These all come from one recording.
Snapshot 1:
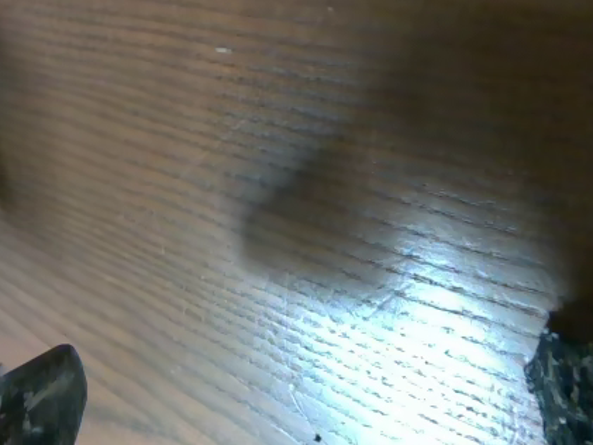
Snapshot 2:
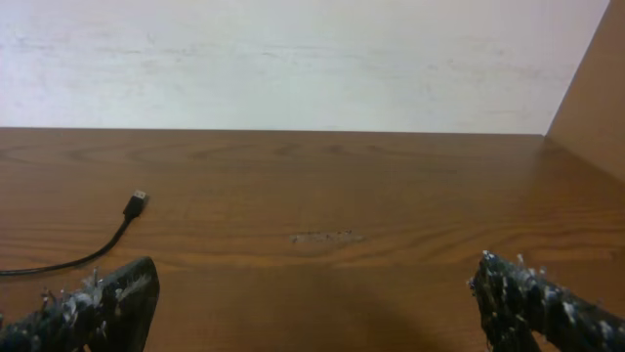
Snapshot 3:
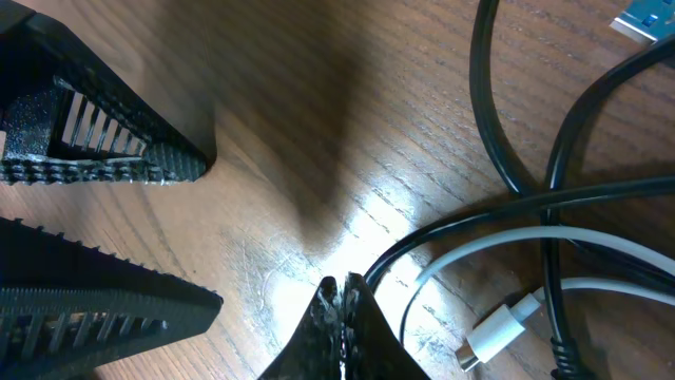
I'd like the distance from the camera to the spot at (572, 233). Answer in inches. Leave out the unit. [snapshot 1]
3.4
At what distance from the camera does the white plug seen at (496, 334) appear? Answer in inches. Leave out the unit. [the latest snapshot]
4.2
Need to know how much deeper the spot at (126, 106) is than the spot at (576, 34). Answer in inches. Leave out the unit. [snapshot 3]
1.6
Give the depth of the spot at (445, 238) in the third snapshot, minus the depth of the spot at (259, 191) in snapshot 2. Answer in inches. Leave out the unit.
-12.3
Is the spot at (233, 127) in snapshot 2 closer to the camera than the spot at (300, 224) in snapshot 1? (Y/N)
N.
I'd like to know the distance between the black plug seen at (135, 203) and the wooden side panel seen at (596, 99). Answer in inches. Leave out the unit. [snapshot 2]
30.1
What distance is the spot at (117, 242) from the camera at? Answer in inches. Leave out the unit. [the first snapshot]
5.8
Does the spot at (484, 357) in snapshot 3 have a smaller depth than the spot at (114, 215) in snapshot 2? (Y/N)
Y.
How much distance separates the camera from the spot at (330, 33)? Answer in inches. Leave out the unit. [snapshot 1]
3.9
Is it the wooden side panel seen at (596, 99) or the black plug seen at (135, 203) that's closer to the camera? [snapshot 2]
black plug
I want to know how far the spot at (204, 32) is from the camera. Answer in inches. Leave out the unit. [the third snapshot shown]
6.3
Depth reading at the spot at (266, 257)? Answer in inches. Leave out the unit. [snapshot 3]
6.0
